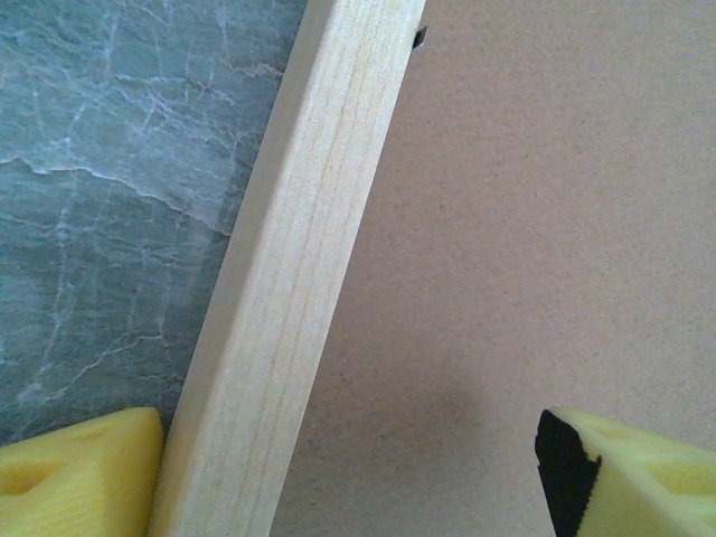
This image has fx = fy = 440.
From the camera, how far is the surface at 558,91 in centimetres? Approx. 14.3 cm
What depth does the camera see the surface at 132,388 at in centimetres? Approx. 9.2 cm
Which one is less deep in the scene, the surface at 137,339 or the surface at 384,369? The surface at 137,339
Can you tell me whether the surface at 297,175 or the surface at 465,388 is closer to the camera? The surface at 297,175
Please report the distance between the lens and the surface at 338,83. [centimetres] Approx. 8.6 cm
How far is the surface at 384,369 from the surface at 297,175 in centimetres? Approx. 6.1 cm
